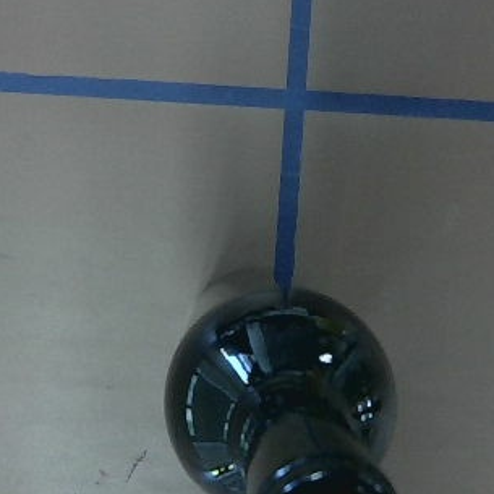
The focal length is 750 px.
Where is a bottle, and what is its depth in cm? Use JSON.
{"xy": [266, 451], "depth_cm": 15.5}
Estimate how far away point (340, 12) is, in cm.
37.1
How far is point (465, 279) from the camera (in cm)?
38.3
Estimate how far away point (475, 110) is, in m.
0.376
